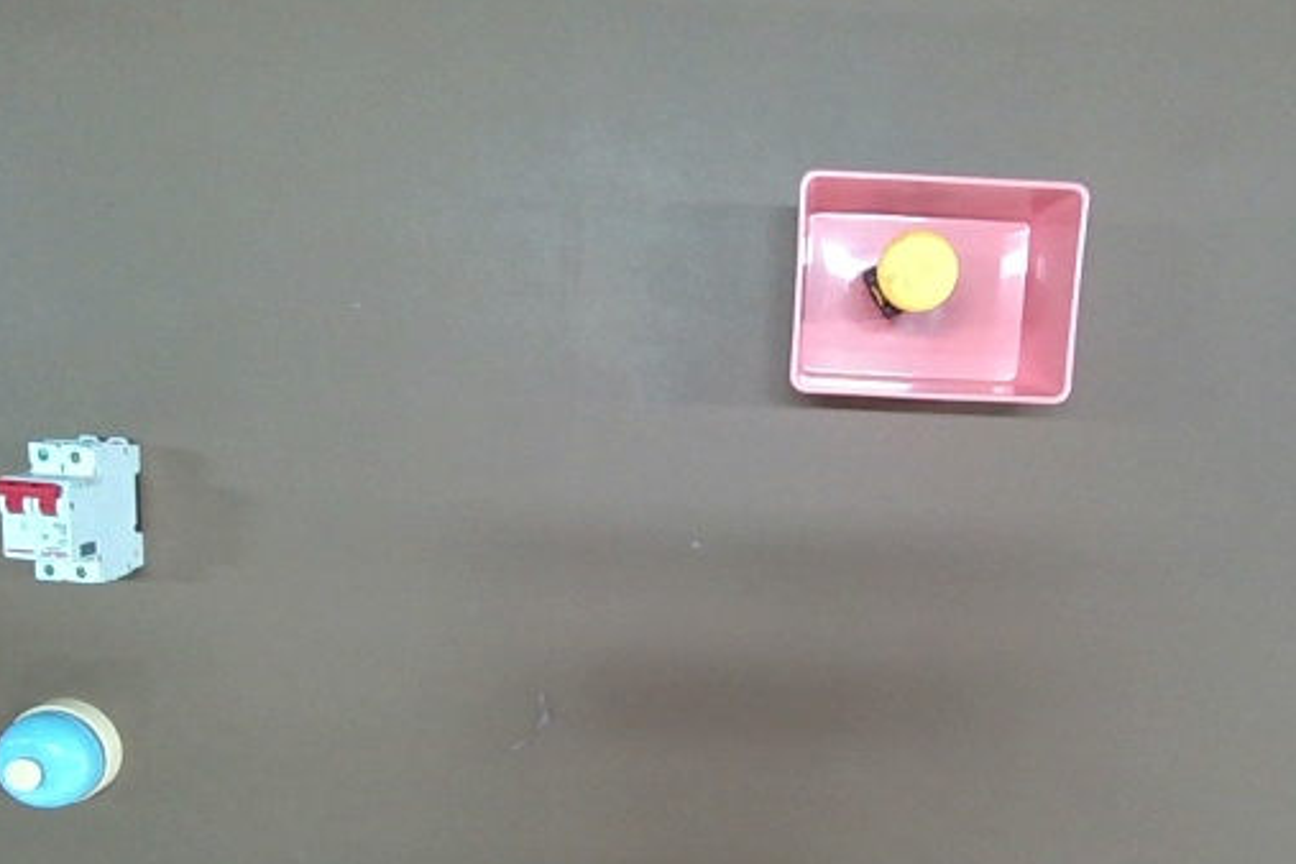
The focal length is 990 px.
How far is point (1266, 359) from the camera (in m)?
0.574
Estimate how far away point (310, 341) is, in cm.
56.7
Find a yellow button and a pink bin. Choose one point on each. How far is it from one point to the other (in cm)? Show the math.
Yellow button: at (918, 269), depth ≈ 47.9 cm
Pink bin: at (998, 346), depth ≈ 57.0 cm
Difference in the image plane ≈ 6.5 cm
Depth difference = 57.0 − 47.9 = 9.1 cm
Total distance = √(difference in the image plane² + depth difference²) = √(6.5² + 9.1²) = 11.2 cm
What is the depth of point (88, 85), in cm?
54.2
